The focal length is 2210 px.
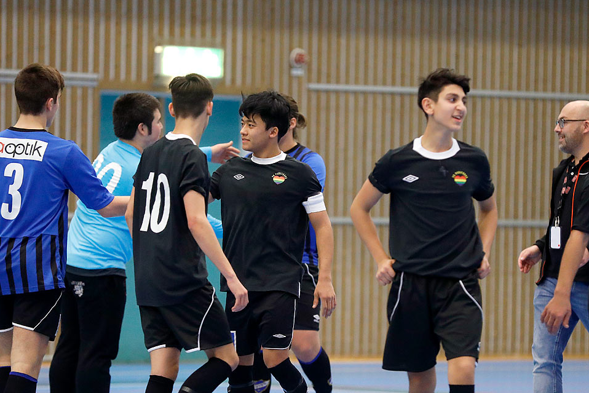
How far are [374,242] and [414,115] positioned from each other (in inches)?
738

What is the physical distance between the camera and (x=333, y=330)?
92.5 feet

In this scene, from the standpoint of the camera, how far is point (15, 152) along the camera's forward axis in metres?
11.0

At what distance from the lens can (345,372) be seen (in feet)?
80.7

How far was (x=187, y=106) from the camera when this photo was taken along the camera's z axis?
425 inches

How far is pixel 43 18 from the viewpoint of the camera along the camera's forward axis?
2600cm

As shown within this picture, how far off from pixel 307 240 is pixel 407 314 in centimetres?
347

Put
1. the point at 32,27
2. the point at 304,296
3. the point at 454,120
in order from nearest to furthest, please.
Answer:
the point at 454,120 → the point at 304,296 → the point at 32,27

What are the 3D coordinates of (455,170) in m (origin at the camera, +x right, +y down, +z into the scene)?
(0.73, -0.12, 10.08)

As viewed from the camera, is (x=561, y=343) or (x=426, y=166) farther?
(x=561, y=343)

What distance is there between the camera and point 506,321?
29542 mm

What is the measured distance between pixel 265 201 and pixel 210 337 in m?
0.99

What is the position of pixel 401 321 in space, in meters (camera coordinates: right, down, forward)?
(0.49, 0.57, 9.99)

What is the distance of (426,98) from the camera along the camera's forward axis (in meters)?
10.3

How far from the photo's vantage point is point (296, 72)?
2790 cm

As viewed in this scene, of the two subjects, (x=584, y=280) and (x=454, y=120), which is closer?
(x=454, y=120)

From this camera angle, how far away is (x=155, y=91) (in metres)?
26.6

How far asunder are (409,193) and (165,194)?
1196 millimetres

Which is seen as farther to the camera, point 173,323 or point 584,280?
point 584,280

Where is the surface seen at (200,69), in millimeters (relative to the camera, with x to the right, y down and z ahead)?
(-1139, -1546, 26857)

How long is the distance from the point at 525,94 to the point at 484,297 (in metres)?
2.79

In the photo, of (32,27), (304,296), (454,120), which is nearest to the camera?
(454,120)

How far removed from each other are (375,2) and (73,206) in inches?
195
